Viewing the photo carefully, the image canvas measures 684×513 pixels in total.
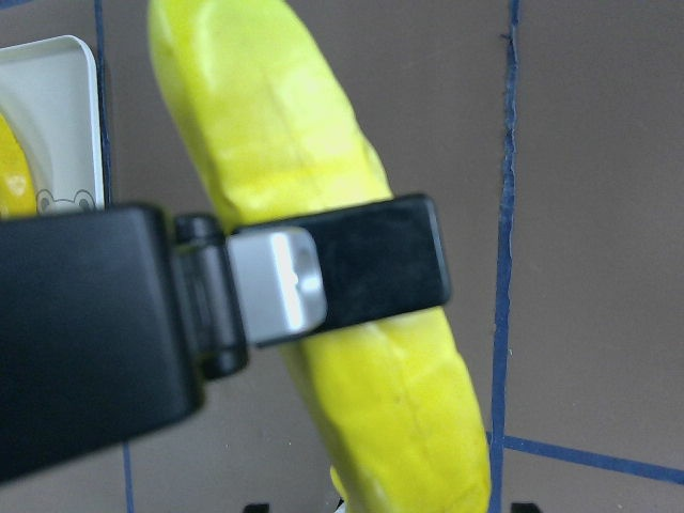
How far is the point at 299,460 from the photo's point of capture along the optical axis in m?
0.449

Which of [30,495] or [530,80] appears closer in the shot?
[530,80]

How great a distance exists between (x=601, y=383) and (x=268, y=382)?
27.3cm

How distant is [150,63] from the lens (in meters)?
0.472

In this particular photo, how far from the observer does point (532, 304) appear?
0.344 meters

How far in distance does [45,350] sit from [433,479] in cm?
10.5

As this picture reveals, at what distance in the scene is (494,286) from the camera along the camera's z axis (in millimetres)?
354

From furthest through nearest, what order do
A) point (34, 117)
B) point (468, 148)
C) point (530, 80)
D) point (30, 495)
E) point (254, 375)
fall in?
point (30, 495) > point (34, 117) > point (254, 375) > point (468, 148) > point (530, 80)

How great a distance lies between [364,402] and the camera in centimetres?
13.3

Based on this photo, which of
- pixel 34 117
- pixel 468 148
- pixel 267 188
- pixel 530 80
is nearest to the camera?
pixel 267 188

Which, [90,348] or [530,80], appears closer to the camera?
[90,348]

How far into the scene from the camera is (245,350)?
0.357ft

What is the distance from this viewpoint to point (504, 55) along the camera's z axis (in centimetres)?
33.2

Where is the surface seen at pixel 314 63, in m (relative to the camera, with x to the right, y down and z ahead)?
(-0.008, -0.053, 0.136)

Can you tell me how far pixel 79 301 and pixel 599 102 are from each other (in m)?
0.324

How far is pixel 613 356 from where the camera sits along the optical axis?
1.066 ft

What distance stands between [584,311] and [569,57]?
6.53 inches

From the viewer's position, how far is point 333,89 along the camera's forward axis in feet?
0.451

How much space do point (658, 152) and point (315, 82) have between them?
26.0 centimetres

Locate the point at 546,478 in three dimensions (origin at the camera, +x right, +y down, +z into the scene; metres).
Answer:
(0.146, 0.160, 0.354)

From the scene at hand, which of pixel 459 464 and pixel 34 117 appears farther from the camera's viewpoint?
pixel 34 117

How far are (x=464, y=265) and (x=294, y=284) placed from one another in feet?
0.885

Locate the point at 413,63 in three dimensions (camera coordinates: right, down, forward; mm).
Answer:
(51, -140, 360)
